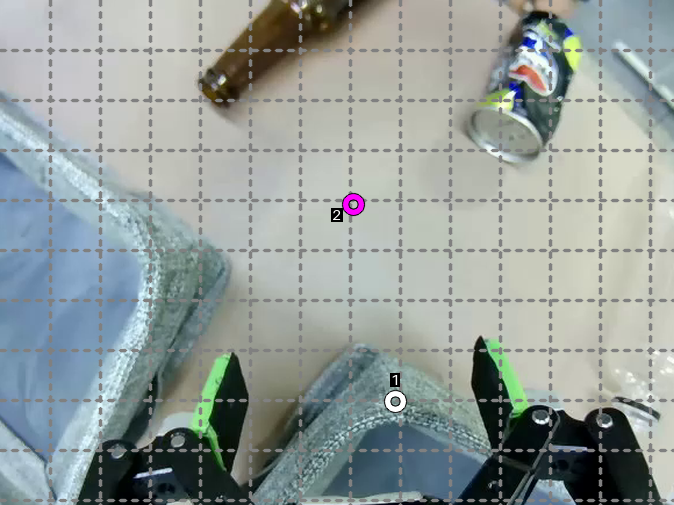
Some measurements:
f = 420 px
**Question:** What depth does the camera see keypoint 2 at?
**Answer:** 10.0 in.

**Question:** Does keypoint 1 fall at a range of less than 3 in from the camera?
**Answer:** No.

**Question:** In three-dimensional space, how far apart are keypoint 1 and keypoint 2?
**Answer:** 5.4 in.

